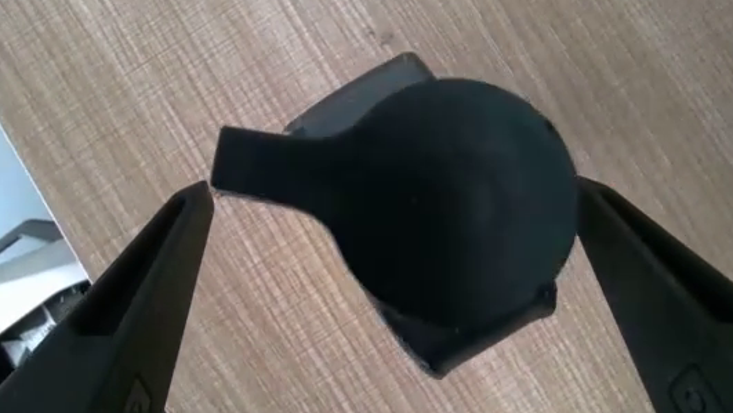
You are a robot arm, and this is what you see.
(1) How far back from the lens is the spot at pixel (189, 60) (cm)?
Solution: 19.0
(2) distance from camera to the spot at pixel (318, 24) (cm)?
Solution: 19.3
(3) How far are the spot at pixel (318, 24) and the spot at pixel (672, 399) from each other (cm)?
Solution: 17.5
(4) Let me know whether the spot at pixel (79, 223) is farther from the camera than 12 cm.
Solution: Yes.
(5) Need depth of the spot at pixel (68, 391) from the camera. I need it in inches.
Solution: 2.5
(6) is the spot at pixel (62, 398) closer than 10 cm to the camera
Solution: Yes.
